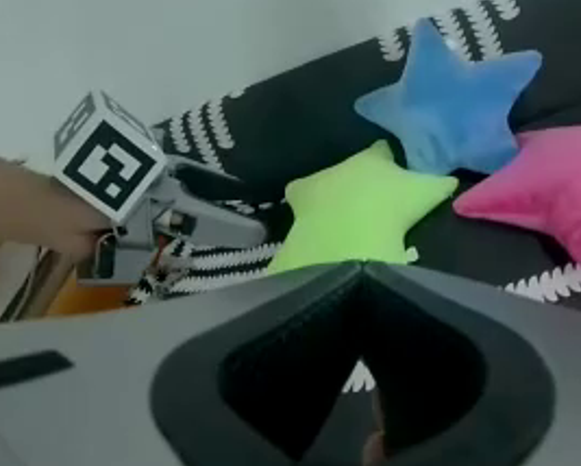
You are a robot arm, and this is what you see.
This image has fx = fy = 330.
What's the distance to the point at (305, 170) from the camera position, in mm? 807
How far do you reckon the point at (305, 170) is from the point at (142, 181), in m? 0.578
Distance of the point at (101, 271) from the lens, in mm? 313
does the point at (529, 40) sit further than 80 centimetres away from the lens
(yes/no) No.
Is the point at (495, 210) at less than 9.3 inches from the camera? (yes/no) No.
